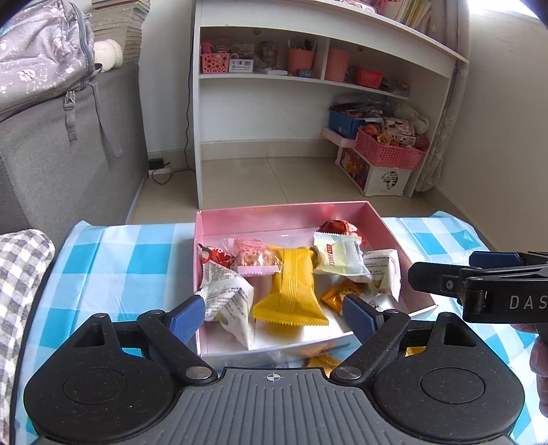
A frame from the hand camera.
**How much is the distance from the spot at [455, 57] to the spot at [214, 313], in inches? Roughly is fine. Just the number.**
44

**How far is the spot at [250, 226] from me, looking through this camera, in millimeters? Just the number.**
350

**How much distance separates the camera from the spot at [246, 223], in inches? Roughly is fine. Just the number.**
14

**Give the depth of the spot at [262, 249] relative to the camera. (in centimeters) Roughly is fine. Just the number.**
26

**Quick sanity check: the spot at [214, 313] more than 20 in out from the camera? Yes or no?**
no

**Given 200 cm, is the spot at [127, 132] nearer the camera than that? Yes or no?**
yes

